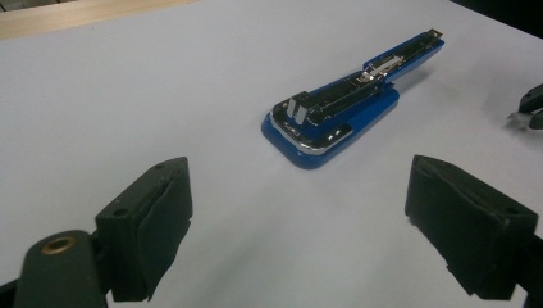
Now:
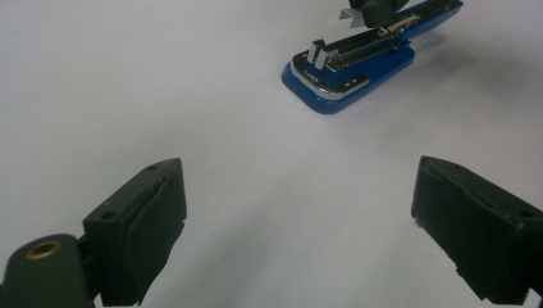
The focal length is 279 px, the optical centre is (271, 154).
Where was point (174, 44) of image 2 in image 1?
[148, 93]
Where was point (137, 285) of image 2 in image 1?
on the gripper
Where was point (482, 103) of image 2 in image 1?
[469, 146]
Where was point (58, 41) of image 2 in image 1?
[20, 96]
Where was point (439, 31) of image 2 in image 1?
[422, 67]
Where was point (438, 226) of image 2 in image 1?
on the gripper
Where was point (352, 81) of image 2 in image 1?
[335, 133]
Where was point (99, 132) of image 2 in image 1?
[58, 205]
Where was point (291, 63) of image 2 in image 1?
[271, 114]
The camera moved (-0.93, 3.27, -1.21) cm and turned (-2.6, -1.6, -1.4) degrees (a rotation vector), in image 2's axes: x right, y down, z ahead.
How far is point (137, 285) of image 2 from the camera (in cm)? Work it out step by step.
Match in image 1: it moves with the camera, so can't triangulate
Estimated depth ~ 6.6 cm
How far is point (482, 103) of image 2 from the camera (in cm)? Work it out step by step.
Match in image 1: (469, 146)
Lens distortion: small
Without the rotation = (469, 146) rotated by (2.6, 1.6, 1.4) degrees = (482, 138)
Shift in y = 138 - 103 = 35 px
Pixels from centre = 138 - 154 = -16 px
Depth = (focal length * move down - pixels from centre * move ahead) / shift = (279 * 3.27 - (-16) * (-1.21)) / 35 = (912.33 - 19.36) / 35 = 892.97 / 35 = 25.5 cm
